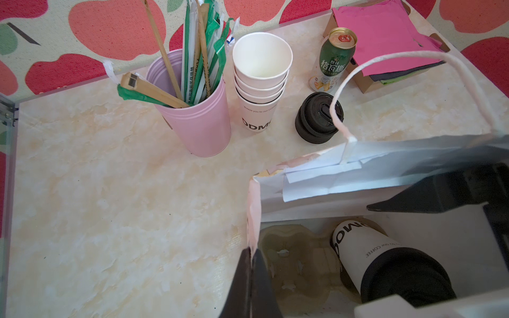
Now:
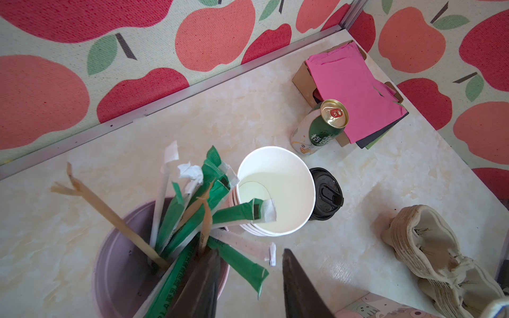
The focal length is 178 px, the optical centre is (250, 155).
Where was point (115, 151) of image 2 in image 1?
hidden
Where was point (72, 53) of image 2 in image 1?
out of view
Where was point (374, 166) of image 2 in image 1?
[400, 115]
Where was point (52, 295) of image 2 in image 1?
[128, 137]
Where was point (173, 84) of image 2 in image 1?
hidden
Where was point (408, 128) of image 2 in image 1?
[460, 89]
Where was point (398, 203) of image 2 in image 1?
hidden
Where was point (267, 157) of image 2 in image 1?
[263, 42]
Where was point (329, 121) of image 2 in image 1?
[336, 43]
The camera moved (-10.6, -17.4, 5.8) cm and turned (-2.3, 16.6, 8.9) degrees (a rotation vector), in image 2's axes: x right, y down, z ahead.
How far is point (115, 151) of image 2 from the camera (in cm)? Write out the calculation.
In image 1: hidden, so can't triangulate
Estimated depth ≈ 31.2 cm
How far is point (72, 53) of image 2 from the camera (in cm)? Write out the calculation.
In image 1: out of view, so can't triangulate
Estimated depth ≈ 23.4 cm
